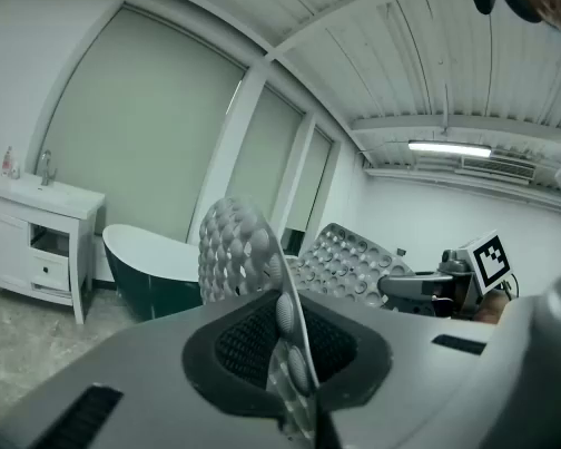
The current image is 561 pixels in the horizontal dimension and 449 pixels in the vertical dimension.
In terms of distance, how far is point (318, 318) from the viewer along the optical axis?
3.17 inches

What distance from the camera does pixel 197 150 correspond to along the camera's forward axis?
1446mm

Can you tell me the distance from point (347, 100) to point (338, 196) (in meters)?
1.621

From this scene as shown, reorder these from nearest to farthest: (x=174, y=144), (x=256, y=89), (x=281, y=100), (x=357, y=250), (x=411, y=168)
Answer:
1. (x=357, y=250)
2. (x=174, y=144)
3. (x=256, y=89)
4. (x=281, y=100)
5. (x=411, y=168)

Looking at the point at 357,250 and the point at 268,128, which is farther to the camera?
the point at 268,128

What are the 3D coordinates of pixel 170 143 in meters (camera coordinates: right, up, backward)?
(-1.011, 0.726, -1.264)

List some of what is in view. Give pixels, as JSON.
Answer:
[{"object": "mat", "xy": [245, 253]}, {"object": "bathtub", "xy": [150, 269]}]

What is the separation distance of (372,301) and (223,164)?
1.637 metres

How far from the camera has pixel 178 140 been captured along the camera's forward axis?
1304mm

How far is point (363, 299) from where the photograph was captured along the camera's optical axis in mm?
249

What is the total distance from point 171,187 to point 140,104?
0.822 meters

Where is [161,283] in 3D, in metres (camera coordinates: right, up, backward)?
(-0.639, -0.335, -0.791)

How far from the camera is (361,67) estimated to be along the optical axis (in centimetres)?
134.1

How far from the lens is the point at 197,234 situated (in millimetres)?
1558

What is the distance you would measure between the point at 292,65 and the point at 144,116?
5.383 ft

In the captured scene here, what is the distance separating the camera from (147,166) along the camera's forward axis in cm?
119.7

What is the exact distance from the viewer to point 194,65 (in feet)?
3.653

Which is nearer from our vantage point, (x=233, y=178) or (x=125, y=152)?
(x=125, y=152)
